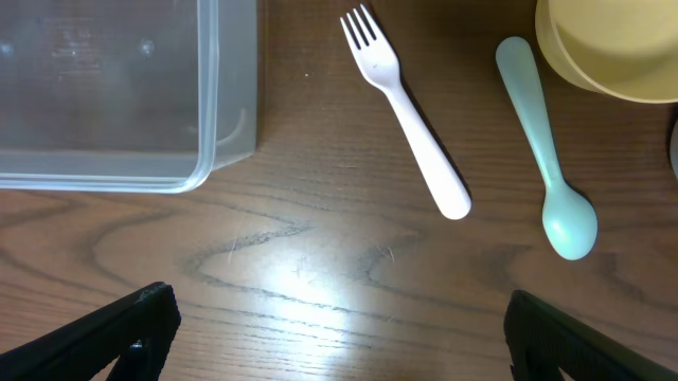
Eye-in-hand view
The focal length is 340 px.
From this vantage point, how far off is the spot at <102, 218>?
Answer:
It's 28.5 cm away.
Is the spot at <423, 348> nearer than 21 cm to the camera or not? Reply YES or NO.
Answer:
NO.
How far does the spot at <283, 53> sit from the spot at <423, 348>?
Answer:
My estimate is 24.9 cm.
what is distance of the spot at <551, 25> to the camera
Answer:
It's 18.6 cm away.
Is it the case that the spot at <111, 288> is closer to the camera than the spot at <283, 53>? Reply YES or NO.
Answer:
NO.
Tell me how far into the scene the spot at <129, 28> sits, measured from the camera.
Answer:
Approximately 25.5 cm.
